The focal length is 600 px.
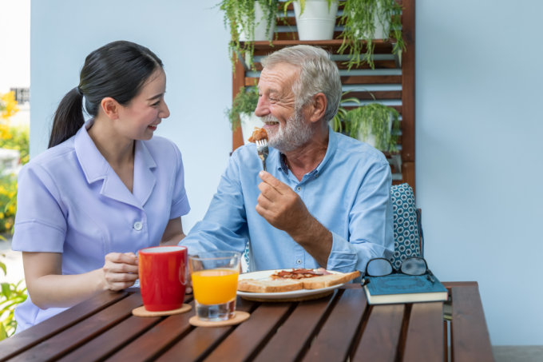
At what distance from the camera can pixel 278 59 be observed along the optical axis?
70.4 inches

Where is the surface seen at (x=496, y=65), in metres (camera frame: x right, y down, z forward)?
(0.98, -0.50, 2.61)

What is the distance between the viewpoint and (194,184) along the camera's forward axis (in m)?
2.81

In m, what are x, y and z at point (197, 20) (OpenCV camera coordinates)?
(-0.34, -0.75, 2.78)

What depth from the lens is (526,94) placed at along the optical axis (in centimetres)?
260

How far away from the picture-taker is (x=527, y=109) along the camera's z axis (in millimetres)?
2602

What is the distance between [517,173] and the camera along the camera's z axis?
8.57ft

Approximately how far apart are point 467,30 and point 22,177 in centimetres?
196

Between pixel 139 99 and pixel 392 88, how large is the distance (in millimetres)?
1326

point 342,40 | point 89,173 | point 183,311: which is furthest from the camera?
point 342,40

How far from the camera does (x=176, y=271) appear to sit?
1.10m

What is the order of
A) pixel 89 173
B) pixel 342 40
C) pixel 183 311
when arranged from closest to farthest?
pixel 183 311
pixel 89 173
pixel 342 40

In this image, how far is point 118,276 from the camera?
129 cm

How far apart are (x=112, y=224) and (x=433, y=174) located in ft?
5.05

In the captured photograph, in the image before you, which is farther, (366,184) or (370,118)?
(370,118)

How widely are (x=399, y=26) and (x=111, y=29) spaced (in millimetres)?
1338

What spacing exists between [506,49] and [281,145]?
1.38 metres

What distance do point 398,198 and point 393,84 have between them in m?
0.93

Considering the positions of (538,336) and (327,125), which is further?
(538,336)

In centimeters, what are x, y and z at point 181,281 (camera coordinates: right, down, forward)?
(-17, 19, 111)

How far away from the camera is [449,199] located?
2.65 meters

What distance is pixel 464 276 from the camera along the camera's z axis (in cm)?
266

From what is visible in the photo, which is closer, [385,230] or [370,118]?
[385,230]
